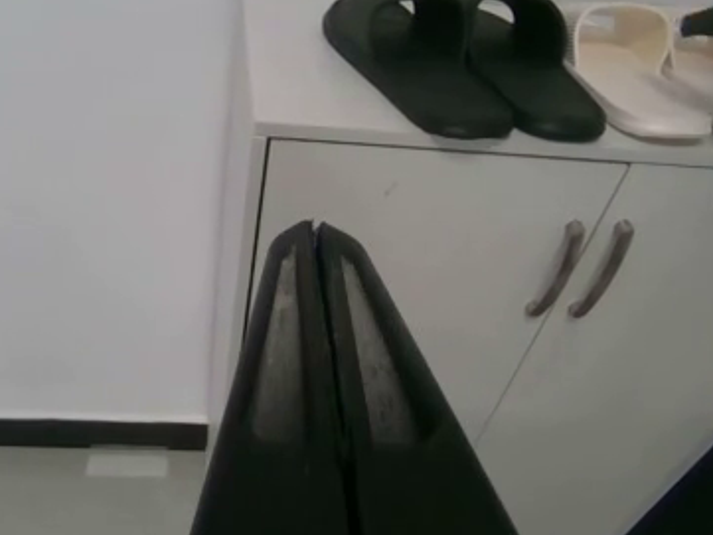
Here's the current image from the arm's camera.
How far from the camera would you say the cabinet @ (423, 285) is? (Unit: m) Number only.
0.517

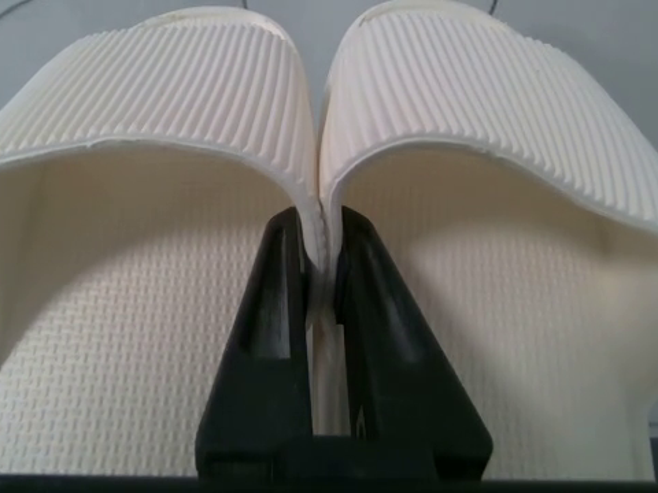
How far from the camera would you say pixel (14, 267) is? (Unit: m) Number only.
0.141

